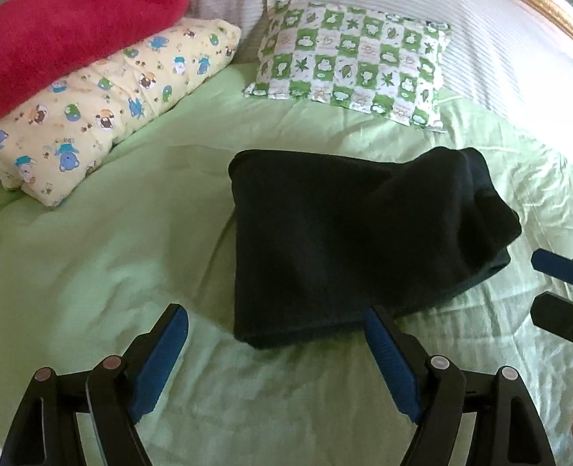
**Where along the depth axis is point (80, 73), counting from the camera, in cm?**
23.2 centimetres.

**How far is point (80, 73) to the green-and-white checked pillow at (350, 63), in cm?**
40.6 centimetres.

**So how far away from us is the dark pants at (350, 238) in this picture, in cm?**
17.0 centimetres.

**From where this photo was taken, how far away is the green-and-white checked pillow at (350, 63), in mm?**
369 millimetres.

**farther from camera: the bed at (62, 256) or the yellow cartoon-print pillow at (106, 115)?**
The yellow cartoon-print pillow.

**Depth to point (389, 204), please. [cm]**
18.0 centimetres.

